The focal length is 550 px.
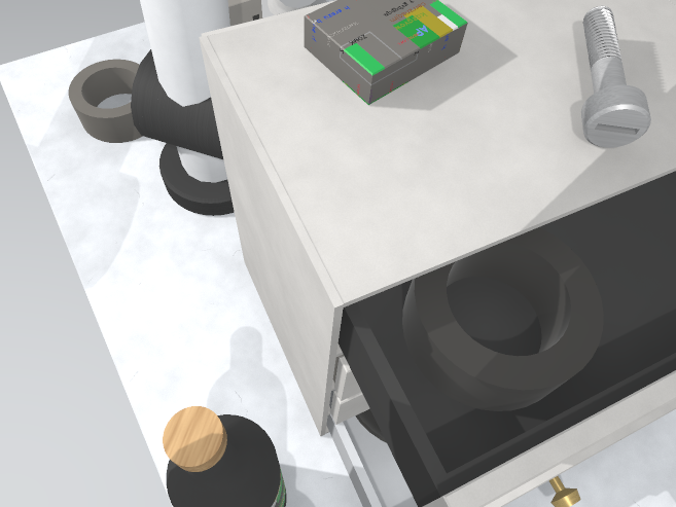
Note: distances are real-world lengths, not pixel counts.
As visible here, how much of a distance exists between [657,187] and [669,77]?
0.090 metres

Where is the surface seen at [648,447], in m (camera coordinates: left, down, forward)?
(-0.333, 0.208, 0.585)

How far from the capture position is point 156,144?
0.755 m

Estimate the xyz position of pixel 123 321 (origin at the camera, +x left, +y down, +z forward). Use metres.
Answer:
(0.242, 0.077, 0.627)

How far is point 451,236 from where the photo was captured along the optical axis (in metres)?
0.316

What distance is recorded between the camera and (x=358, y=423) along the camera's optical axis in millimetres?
575

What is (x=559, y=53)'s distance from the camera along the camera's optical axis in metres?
0.399

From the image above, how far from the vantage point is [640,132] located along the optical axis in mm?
338

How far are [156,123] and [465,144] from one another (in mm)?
376

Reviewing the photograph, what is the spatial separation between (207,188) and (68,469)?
1076mm

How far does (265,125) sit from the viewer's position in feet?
1.149

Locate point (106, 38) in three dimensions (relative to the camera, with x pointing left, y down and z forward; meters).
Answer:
(0.356, -0.331, 0.853)

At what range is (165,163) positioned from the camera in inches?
27.44

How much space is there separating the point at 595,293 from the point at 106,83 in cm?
70.1

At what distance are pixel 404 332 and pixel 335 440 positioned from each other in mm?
234

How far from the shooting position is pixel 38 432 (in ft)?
4.701

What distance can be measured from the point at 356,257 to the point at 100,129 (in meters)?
0.559

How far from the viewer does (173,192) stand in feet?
2.246
